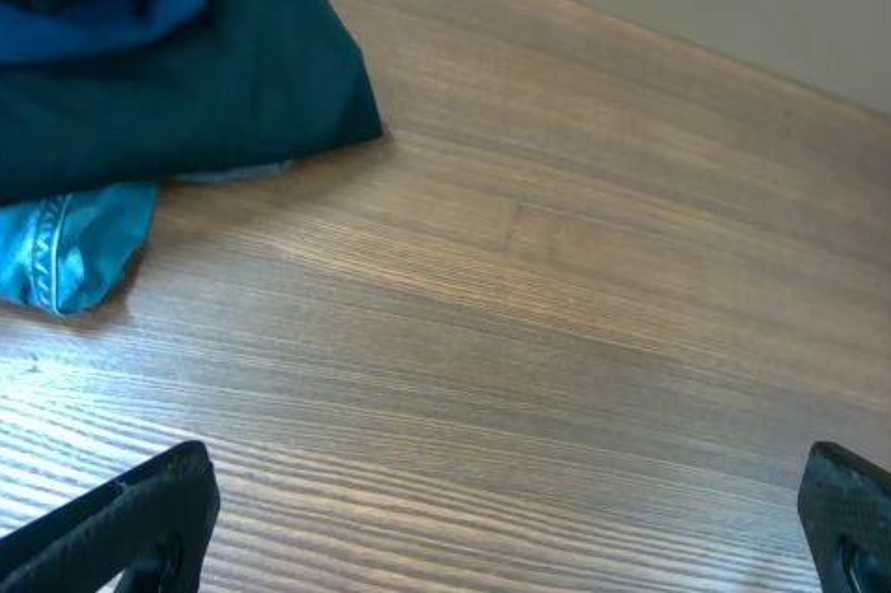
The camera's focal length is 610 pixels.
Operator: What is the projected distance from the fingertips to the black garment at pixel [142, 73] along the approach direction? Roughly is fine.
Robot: approx. 277 mm
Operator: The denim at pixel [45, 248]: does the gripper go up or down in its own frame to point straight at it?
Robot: down
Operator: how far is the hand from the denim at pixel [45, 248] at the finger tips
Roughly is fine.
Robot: approx. 326 mm
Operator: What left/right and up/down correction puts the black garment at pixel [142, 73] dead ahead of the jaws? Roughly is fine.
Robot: left by 209 mm; up by 17 mm
